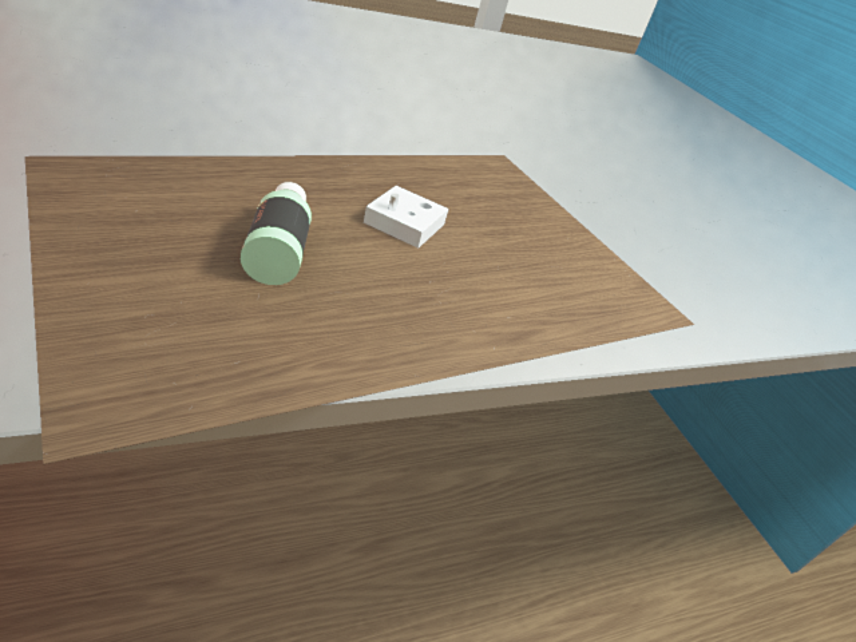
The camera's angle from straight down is 52 deg.
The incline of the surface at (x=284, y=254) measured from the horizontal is 90 deg.
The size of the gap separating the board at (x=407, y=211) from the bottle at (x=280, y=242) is 6.3 centimetres.
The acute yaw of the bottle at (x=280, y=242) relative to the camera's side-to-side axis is 88 deg.
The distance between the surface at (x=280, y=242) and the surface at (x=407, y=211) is 17.7 centimetres.
